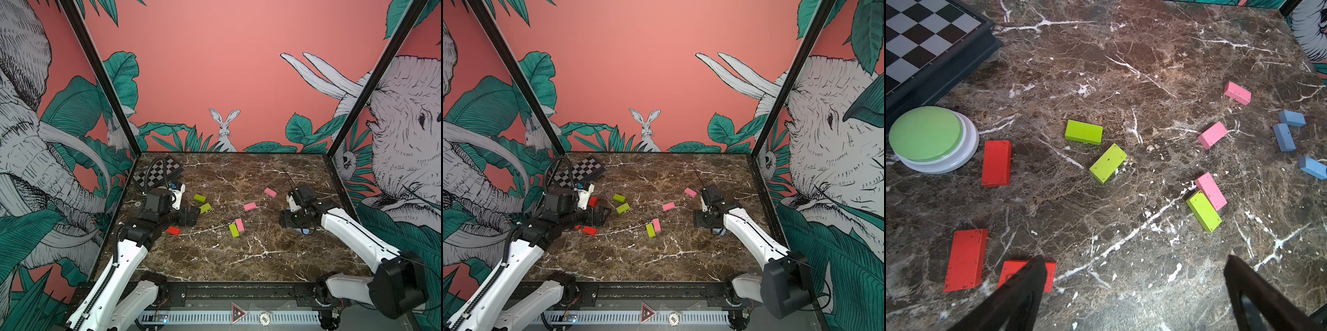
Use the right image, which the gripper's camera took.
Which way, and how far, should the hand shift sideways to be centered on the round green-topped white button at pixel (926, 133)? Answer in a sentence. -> The lateral move that lines the hand up with the round green-topped white button at pixel (926, 133) is 26.3 cm to the left.
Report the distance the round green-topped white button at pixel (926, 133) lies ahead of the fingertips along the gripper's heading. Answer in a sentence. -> In the pointing direction, the distance still to close between the jaws and the round green-topped white button at pixel (926, 133) is 16.1 cm.
